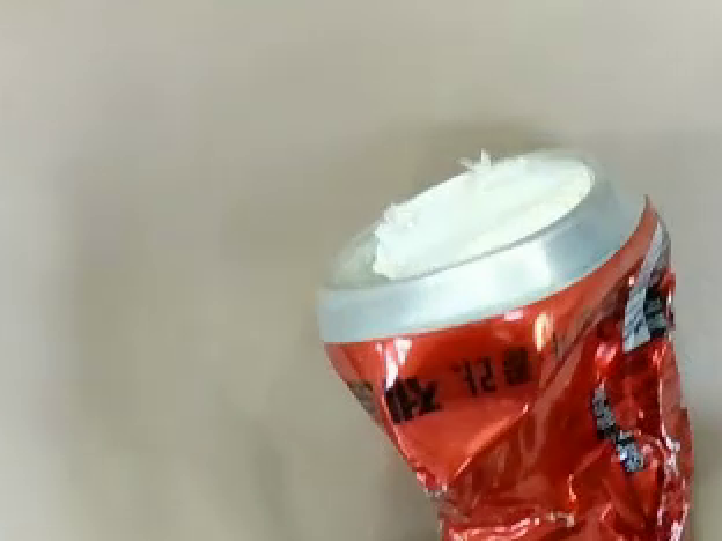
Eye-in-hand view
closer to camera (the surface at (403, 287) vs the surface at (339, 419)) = surface at (403, 287)
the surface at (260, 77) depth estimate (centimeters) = 15
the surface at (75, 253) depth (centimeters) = 16
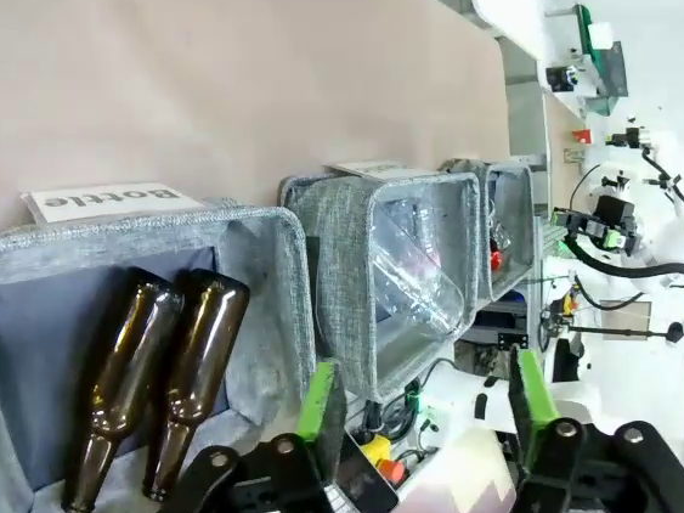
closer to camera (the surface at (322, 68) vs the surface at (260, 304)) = surface at (260, 304)
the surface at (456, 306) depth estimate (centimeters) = 64
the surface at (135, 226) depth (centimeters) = 24
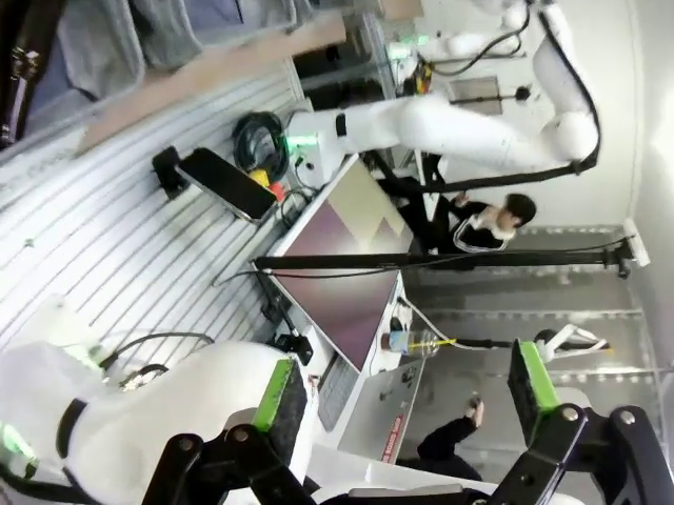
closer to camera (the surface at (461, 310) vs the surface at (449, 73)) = surface at (449, 73)
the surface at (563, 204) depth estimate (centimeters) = 330
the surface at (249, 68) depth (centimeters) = 58
